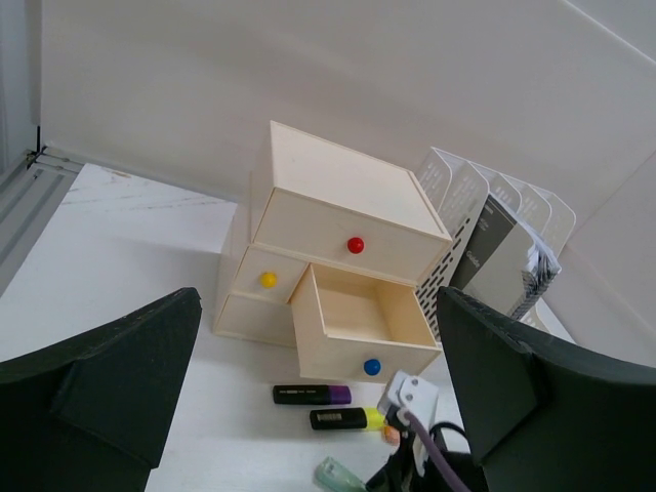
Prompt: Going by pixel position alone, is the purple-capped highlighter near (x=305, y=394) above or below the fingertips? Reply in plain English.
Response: The purple-capped highlighter near (x=305, y=394) appears below the fingertips in the picture.

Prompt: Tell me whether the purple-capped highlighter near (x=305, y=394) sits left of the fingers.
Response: yes

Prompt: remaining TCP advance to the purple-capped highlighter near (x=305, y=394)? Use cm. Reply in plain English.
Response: Depth-wise, along the approach, the purple-capped highlighter near (x=305, y=394) lies in front of the fingers by 9.7 cm.

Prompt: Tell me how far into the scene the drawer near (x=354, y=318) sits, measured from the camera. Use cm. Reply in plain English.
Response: In camera coordinates, the drawer near (x=354, y=318) has a depth of 53.1 cm.

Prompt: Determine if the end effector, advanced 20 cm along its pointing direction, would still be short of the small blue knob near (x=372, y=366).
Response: no

